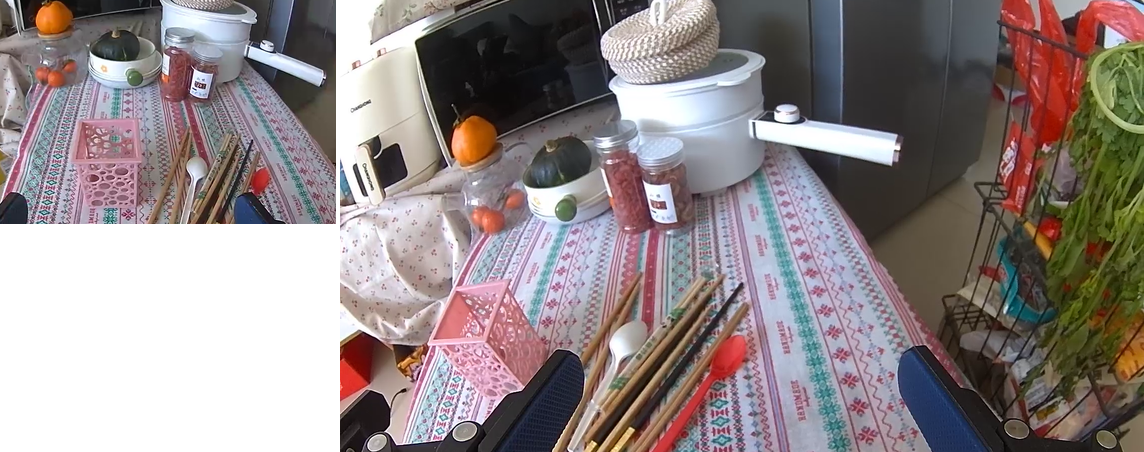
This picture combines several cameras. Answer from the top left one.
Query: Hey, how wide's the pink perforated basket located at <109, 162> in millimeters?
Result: 73 millimeters
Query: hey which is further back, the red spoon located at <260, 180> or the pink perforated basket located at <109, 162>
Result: the red spoon
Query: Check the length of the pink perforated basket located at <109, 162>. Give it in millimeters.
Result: 116 millimeters
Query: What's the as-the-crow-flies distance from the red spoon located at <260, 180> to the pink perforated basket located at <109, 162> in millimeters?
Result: 243 millimeters
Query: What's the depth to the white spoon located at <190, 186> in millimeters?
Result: 346 millimeters
